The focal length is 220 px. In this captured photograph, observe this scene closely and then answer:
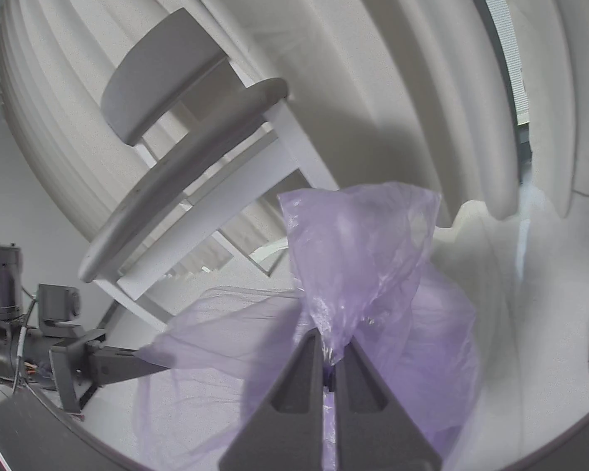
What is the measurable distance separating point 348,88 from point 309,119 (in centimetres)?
10.4

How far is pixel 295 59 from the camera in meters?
0.319

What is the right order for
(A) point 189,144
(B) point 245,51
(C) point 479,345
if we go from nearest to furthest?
1. (A) point 189,144
2. (C) point 479,345
3. (B) point 245,51

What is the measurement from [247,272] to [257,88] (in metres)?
0.774

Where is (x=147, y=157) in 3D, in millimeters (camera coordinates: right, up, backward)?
(-409, 203, -519)

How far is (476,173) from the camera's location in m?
0.329

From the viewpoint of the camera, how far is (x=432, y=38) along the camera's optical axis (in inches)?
8.13

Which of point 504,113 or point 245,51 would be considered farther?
point 245,51

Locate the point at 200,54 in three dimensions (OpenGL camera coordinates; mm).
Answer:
(-237, 414, -391)

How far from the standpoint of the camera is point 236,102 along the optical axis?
176 mm

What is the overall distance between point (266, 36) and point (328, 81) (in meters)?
0.143

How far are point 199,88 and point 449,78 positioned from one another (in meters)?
0.596

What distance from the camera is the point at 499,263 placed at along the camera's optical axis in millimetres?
307

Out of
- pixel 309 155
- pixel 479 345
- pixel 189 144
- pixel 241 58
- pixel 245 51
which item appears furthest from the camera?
pixel 241 58

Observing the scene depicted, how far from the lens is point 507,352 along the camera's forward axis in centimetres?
21.5

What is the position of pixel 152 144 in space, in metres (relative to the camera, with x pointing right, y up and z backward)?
(-0.499, 0.299, -0.646)

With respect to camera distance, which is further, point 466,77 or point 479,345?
point 479,345

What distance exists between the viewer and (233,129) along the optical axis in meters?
0.180

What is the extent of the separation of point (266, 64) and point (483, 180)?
0.462m

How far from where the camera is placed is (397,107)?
29.7cm

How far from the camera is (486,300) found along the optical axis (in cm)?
28.8

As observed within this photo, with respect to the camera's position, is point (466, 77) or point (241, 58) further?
point (241, 58)

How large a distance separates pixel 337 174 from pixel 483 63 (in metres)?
0.327
